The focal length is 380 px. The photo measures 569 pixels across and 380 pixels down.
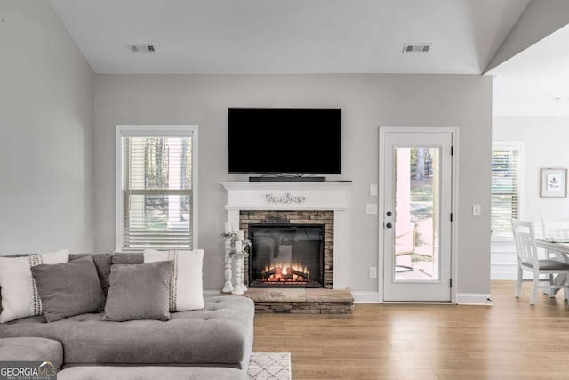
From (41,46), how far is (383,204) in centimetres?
391

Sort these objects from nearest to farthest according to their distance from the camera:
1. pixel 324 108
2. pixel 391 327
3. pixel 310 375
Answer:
pixel 310 375 < pixel 391 327 < pixel 324 108

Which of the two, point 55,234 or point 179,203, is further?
point 179,203

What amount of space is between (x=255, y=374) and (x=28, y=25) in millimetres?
3553

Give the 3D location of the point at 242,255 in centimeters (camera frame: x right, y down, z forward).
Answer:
(-48, 74, 432)

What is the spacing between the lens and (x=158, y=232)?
464cm

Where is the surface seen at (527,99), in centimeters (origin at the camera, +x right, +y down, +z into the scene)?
(335, -125, 528)

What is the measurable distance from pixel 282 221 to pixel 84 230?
2267mm

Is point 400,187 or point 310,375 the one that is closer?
point 310,375

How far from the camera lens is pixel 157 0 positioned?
11.9 ft

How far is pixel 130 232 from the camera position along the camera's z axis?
4.66 meters

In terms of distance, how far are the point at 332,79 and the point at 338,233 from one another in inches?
71.8

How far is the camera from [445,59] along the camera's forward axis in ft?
14.0

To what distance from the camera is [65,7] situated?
375 centimetres

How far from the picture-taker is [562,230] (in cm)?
552

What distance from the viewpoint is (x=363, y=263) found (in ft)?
15.0

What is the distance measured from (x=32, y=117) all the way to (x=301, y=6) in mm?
2686

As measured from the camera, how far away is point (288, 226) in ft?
15.1

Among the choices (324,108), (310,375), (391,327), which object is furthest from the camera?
(324,108)

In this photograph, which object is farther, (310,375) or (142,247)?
(142,247)

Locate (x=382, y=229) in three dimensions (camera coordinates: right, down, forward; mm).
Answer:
(1169, 465, 4562)

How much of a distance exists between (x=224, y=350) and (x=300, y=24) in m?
3.10

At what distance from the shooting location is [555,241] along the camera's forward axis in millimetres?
4730
